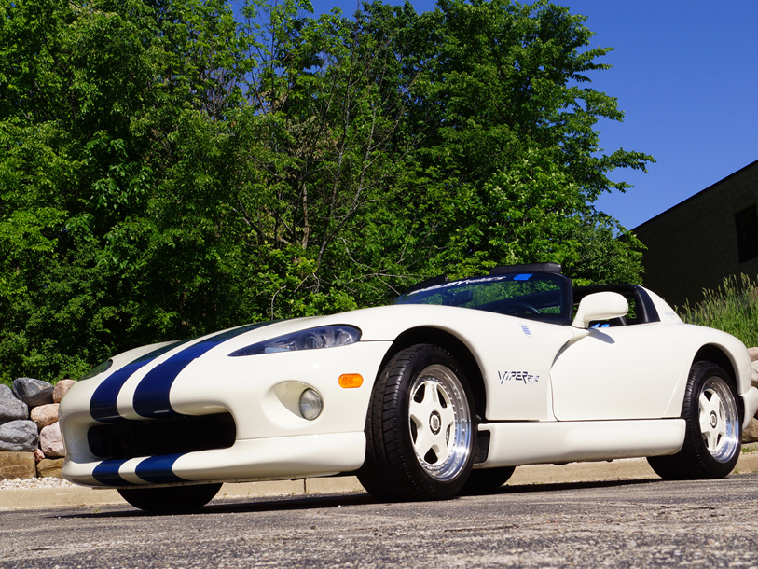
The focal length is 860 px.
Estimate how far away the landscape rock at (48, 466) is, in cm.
1001.6
